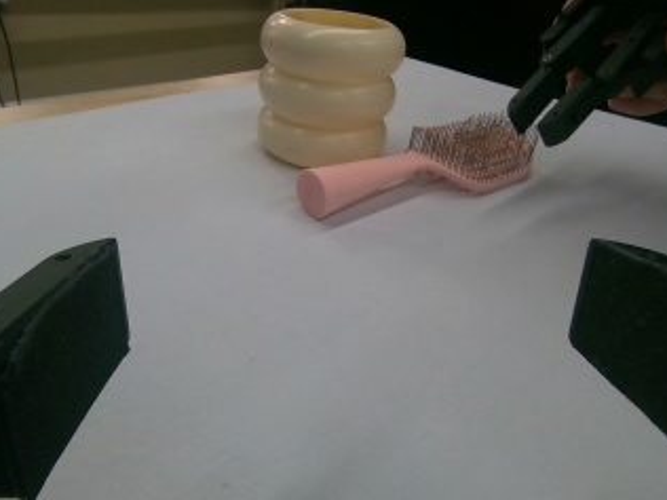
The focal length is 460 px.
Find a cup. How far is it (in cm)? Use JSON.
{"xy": [332, 49], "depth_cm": 29.0}
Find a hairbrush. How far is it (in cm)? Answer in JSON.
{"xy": [471, 150], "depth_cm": 35.5}
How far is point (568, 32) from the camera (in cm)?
30.0
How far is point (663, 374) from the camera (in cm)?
7.6
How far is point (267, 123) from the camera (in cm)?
33.9
